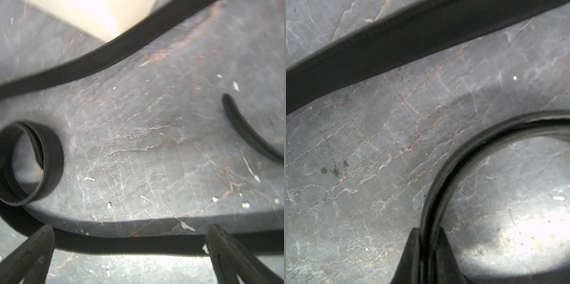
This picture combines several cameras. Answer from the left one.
Would the gripper have to move left or right to meet the coiled belt at (52, 157)?
Answer:
Easy: left.
How far should the end effector advance along its axis to be level with the coiled belt at (52, 157)?
Answer:
I'd say 11.2 cm.
